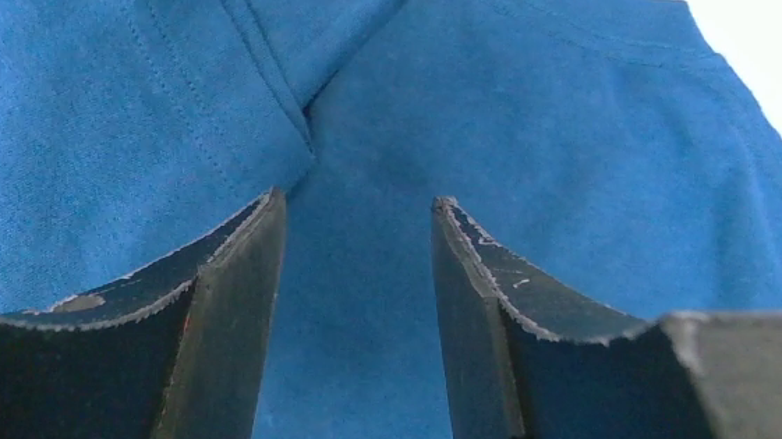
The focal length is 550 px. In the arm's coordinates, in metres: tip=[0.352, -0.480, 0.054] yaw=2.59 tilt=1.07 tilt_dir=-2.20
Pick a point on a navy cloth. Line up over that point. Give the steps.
Navy cloth: pixel (220, 3)
Spot straight below the gripper: (348, 213)
Error right in the image ≈ -0.043 m
Error up in the image ≈ 0.065 m
Image right, in the arm's axes = (cos(yaw), sin(yaw)) = (cos(2.59), sin(2.59)) = (-0.852, 0.524)
Image up, in the arm's axes = (-sin(yaw), cos(yaw)) = (-0.524, -0.852)
Move = error right × image right + error up × image up = -0.043 × (-0.852, 0.524) + 0.065 × (-0.524, -0.852) = (0.003, -0.078) m
Goal = tip + move = (0.352, -0.480) + (0.003, -0.078) = (0.355, -0.558) m
Length of the move = √(0.003² + (-0.078)²) = 0.078 m
Lined up to begin with (within 0.02 m)? 0.078 ≥ 0.02, so no
